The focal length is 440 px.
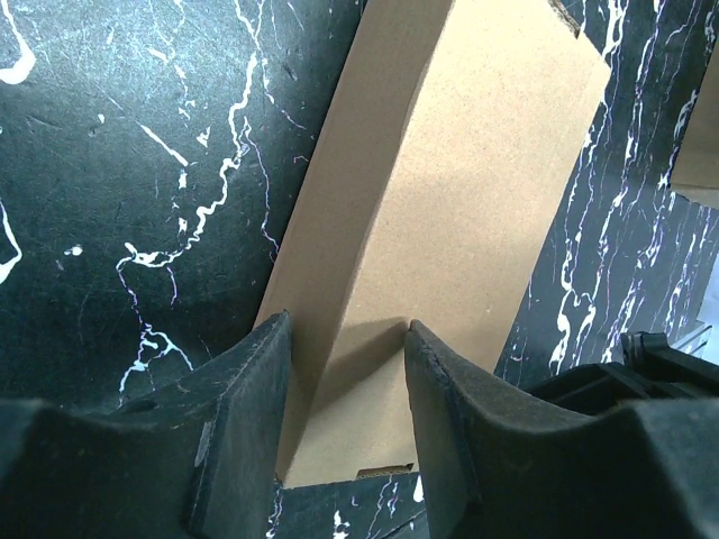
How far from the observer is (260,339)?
0.388 ft

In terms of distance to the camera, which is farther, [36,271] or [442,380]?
[36,271]

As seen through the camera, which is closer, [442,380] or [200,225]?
[442,380]

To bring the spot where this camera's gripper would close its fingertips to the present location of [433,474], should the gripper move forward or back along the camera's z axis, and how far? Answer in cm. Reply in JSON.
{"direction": "back", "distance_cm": 5.5}

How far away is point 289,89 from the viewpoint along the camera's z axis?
155 mm

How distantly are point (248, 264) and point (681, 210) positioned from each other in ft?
1.498

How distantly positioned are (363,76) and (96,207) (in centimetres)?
9.5

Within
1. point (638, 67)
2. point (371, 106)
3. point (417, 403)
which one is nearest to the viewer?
point (417, 403)

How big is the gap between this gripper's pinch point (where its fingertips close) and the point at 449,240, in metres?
0.046

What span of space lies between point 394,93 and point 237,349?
0.088 metres

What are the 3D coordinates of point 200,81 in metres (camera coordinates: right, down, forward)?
(-0.047, -0.060, 0.137)

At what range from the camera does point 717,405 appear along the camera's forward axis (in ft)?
0.109

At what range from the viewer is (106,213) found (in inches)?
5.18

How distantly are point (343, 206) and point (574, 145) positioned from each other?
0.104m

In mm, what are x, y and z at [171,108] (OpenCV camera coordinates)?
(-55, -50, 134)

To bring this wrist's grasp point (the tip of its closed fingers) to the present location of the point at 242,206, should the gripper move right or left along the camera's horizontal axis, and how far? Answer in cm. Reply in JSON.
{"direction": "left", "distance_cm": 3.7}

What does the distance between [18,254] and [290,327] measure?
8.0 cm

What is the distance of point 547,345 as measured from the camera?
1.107ft

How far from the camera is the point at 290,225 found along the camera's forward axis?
0.549 ft

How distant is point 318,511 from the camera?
0.759 ft

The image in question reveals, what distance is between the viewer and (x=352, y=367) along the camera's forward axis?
13.9cm

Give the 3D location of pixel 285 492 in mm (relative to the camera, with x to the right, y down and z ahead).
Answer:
(-32, 107, 212)

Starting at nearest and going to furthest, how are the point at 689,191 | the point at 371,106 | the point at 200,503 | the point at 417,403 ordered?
the point at 200,503 < the point at 417,403 < the point at 371,106 < the point at 689,191

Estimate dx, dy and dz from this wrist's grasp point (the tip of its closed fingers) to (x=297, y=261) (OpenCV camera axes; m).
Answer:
(-0.018, -0.023, 0.009)

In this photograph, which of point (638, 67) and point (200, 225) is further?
point (638, 67)

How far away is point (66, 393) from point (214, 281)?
58 mm

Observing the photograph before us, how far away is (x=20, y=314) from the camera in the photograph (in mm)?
126
